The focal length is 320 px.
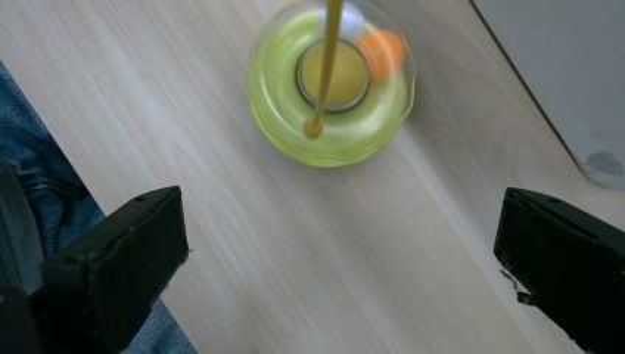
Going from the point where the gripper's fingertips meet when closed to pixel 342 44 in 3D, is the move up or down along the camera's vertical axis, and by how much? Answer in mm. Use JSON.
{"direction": "up", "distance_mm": 71}

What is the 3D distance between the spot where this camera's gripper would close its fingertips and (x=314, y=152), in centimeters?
5.7

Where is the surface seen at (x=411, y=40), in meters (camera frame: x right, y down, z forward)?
(0.066, -0.090, 0.211)

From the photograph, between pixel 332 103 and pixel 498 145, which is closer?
pixel 332 103

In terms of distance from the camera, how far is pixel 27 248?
0.216 meters

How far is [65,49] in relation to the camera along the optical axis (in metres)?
0.211

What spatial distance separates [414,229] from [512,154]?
0.082 metres

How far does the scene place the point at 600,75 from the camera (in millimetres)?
160

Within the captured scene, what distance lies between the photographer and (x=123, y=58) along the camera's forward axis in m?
0.211

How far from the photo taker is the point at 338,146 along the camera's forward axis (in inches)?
6.47

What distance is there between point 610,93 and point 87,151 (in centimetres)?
30.5

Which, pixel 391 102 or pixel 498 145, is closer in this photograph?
pixel 391 102

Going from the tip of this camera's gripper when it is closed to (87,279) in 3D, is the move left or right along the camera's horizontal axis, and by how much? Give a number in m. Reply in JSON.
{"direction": "left", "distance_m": 0.048}

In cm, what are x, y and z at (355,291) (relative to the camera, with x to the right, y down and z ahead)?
(2.9, 7.5, 21.1)

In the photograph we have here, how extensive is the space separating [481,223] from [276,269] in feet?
0.455

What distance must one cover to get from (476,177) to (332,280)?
0.385 ft

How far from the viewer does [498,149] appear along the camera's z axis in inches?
8.31

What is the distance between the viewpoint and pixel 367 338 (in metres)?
0.210

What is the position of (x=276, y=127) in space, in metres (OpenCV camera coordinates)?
(-0.018, -0.025, 0.161)

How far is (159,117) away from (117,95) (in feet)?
0.106

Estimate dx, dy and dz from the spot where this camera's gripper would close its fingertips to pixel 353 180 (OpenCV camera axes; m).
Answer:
(0.018, -0.004, 0.098)

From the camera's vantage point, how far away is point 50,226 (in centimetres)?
23.7

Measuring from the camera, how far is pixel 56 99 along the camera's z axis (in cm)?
21.1

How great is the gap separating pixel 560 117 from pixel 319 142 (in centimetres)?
15.5

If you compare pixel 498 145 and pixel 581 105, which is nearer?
pixel 581 105
